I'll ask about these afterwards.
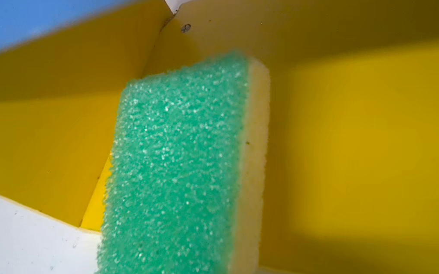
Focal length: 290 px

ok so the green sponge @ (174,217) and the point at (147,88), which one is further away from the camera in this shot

the point at (147,88)

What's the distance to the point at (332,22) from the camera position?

180 mm

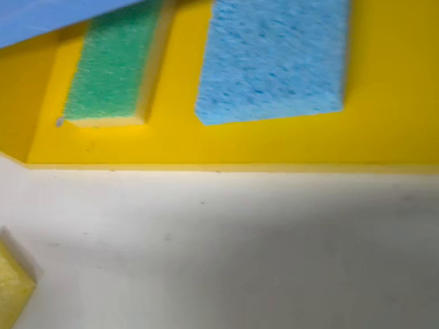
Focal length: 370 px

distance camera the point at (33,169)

313 mm

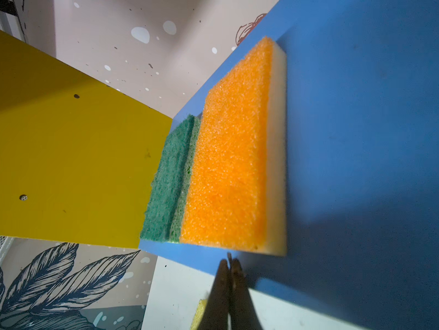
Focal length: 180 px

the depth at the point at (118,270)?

563 mm

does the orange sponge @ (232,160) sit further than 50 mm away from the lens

yes

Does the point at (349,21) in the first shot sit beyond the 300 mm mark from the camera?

no

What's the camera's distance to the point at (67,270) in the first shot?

189 mm

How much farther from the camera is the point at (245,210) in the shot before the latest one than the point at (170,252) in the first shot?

119 mm

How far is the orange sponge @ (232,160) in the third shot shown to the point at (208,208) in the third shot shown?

29 mm

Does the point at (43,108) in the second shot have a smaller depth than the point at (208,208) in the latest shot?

no

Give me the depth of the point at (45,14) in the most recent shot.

341 mm

